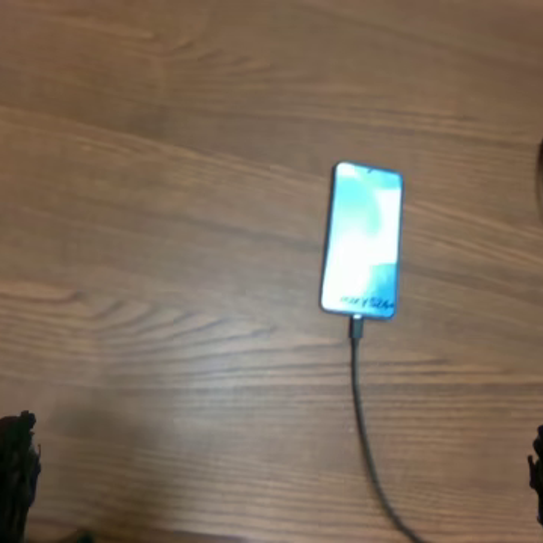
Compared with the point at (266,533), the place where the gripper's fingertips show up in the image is higher.
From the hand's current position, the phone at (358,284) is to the right.
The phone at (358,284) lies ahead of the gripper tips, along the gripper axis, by 35.7 centimetres.
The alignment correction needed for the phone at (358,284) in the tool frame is 8.5 centimetres to the right and 15.1 centimetres down.
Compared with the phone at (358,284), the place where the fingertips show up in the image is lower.
